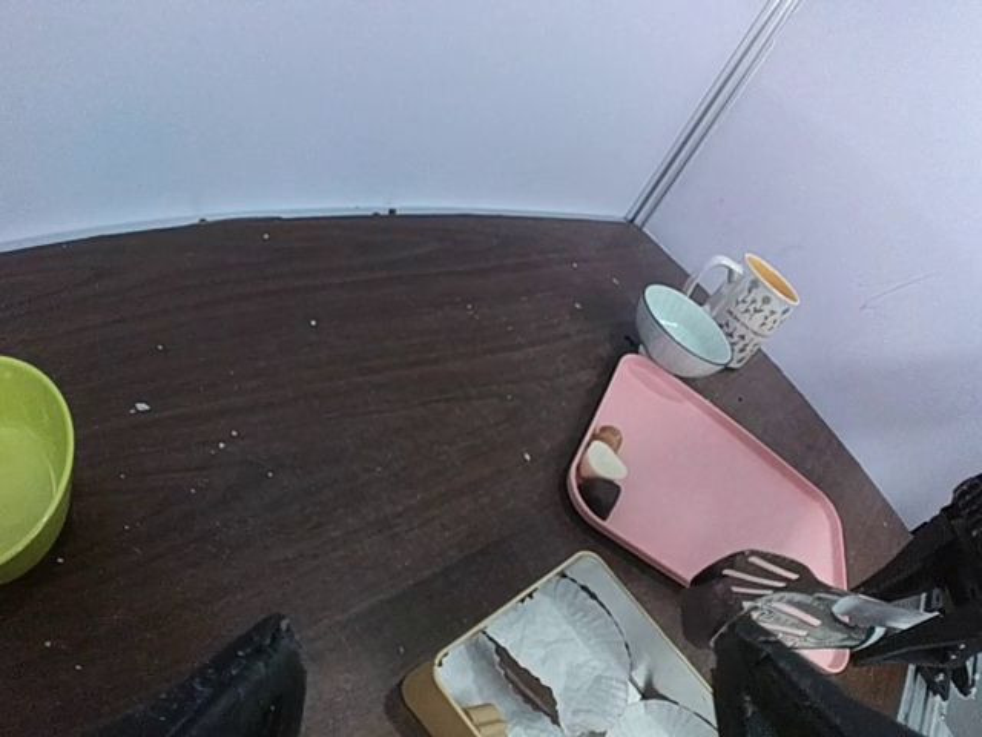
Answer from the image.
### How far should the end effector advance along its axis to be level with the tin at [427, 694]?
5.6 cm

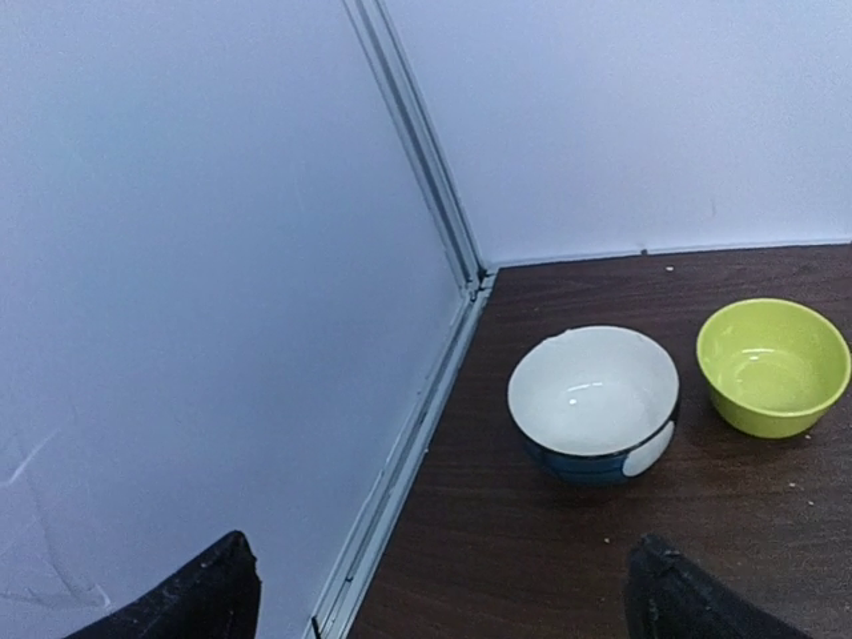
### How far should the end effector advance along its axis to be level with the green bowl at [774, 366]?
17.8 cm

